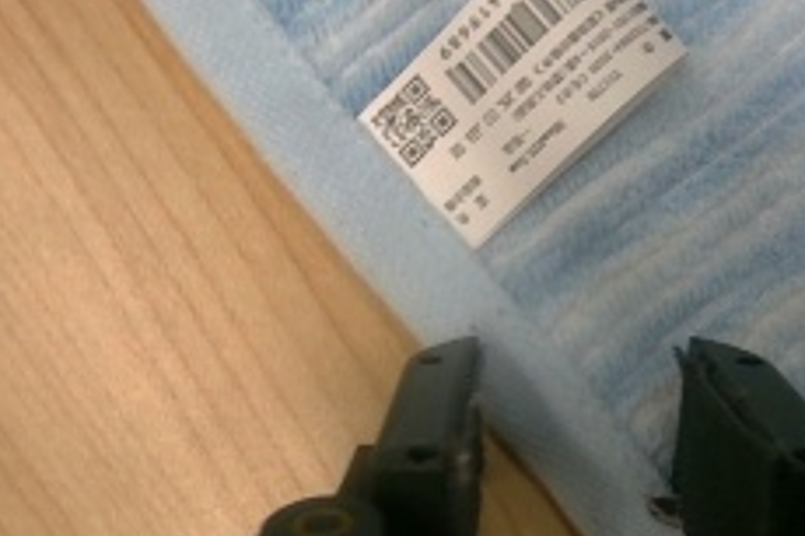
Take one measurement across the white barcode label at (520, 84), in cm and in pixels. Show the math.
Physical size ≈ 2.7 cm
Opposite edges: (456, 20), (585, 149)
Size in pixels = √((585 − 456)² + (149 − 20)²) = 182 px
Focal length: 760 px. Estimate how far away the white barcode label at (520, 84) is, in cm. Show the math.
Depth = focal length × physical size ÷ size in pixels = 760 × 2.7 ÷ 182 = 11.3 cm
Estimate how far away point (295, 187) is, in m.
0.113
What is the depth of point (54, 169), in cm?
11.2
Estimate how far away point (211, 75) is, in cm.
11.3
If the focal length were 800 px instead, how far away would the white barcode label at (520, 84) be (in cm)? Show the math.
Depth = focal length × physical size ÷ size in pixels = 800 × 2.7 ÷ 182 = 11.9 cm
